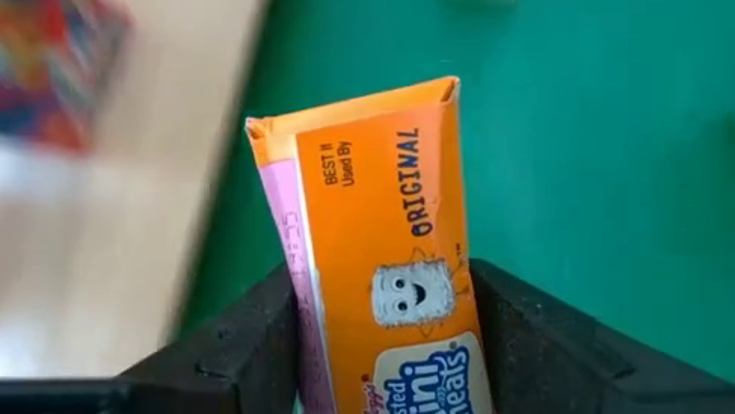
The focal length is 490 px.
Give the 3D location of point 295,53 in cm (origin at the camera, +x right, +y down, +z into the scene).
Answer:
(-4.0, -8.5, 26.6)

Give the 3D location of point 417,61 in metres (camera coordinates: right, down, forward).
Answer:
(0.026, -0.078, 0.260)

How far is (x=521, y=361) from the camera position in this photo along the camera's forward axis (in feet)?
0.267

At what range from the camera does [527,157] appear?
10.07 inches

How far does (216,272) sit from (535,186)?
0.177 meters

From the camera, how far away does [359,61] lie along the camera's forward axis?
0.263 metres

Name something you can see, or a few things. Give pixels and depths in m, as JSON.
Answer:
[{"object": "orange box", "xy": [382, 293], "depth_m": 0.088}]

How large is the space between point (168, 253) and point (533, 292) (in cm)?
18.5

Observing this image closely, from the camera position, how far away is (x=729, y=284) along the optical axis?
0.248 meters

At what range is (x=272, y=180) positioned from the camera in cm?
9.0

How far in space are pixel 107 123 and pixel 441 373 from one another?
20.9 centimetres

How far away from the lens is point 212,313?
0.269m

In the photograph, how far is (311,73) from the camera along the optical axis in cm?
26.5

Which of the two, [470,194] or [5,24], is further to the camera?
[470,194]

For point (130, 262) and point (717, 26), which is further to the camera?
point (717, 26)

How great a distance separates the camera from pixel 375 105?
8.7 cm

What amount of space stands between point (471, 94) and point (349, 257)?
19.2cm
